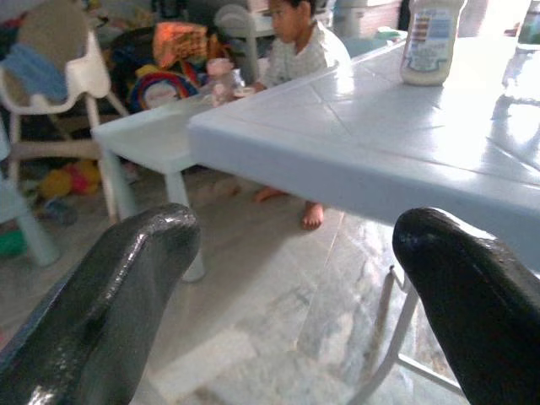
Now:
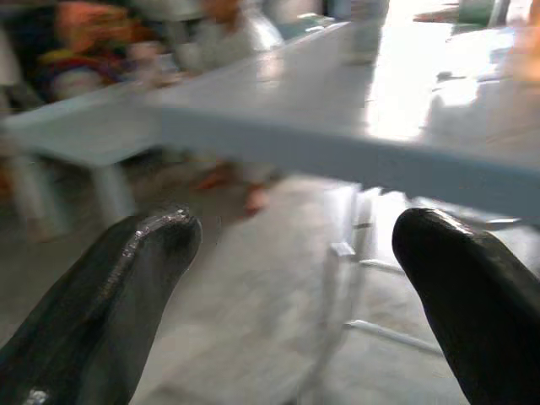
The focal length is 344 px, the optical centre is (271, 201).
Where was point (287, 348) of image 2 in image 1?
[329, 373]
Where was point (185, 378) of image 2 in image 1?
[224, 385]
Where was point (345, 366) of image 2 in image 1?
[390, 403]
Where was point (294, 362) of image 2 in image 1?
[334, 388]
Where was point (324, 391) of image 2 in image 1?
out of view
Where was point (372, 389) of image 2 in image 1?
out of view
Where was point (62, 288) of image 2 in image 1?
on the gripper
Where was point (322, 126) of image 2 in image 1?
[357, 153]
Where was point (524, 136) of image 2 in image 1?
out of view
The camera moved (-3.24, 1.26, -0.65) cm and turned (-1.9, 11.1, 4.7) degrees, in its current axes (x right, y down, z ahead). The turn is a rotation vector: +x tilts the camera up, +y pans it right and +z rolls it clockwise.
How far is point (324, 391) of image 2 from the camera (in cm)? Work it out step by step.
Same point in image 1: out of view, so can't triangulate
Depth by eye ≈ 84.2 cm
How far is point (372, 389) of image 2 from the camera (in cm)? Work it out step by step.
Same point in image 1: out of view, so can't triangulate
Depth by eye ≈ 84.5 cm
